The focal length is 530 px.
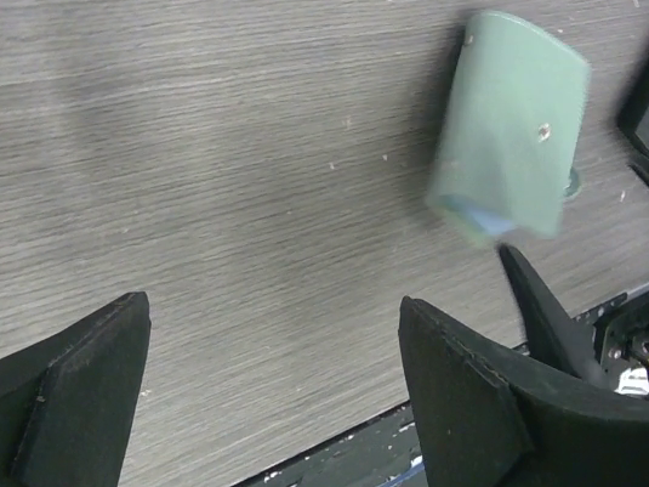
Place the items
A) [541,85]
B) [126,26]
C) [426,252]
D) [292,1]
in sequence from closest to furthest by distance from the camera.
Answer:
[126,26], [292,1], [541,85], [426,252]

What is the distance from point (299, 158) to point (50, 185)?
115 mm

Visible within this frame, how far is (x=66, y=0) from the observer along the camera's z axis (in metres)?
0.183

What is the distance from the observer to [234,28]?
0.221 meters

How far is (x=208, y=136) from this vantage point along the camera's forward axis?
22.9cm

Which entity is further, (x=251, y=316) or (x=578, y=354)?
(x=251, y=316)

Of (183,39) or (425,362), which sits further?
(183,39)

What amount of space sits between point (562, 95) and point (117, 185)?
0.771ft

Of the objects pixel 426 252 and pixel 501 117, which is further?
pixel 426 252

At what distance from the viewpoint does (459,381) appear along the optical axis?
0.337 feet

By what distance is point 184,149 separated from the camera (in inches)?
8.87

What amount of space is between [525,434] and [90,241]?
18.9cm

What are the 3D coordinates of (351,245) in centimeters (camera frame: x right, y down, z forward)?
(1.4, 0.1, 29.5)

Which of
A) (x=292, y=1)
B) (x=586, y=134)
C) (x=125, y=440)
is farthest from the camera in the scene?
(x=586, y=134)

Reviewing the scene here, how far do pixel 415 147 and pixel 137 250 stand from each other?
0.162 meters

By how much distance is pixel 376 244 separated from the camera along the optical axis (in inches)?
12.03

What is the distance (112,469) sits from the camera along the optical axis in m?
0.115

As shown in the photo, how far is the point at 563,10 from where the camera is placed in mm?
332

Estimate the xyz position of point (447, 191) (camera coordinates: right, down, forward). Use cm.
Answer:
(6.1, -2.6, 26.9)

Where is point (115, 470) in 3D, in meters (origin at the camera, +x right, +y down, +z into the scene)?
(-0.048, 0.053, 0.118)

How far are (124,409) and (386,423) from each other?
265 millimetres

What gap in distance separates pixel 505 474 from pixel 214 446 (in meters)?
0.233

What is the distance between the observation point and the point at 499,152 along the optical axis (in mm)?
277
